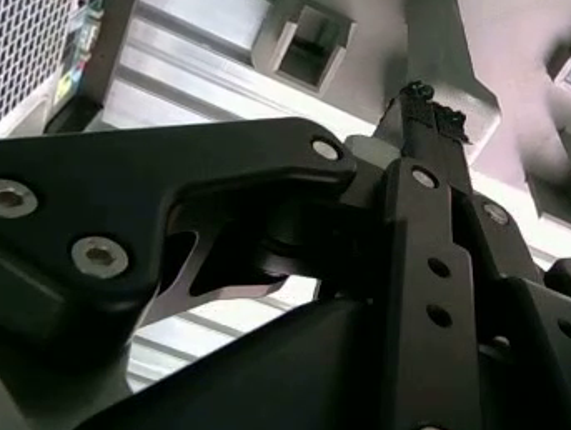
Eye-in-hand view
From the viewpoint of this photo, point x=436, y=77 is 20.4 cm away.
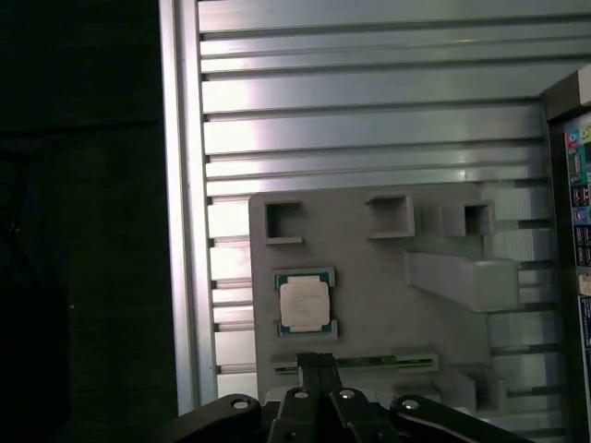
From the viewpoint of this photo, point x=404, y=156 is 35.1 cm away.
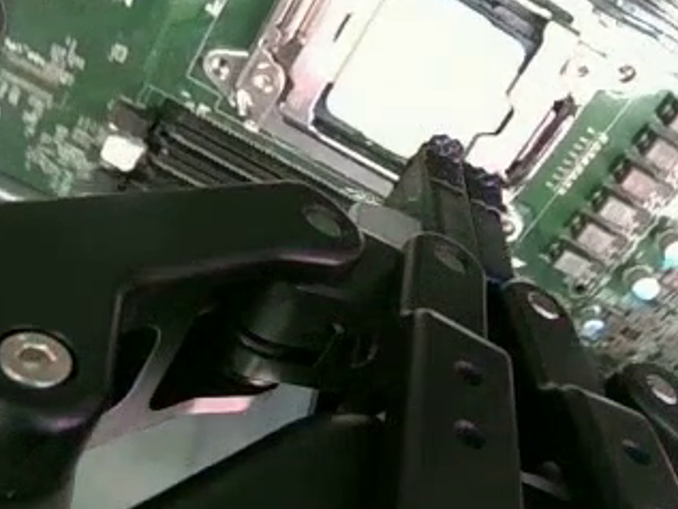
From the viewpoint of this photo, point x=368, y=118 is 22.8 cm away.
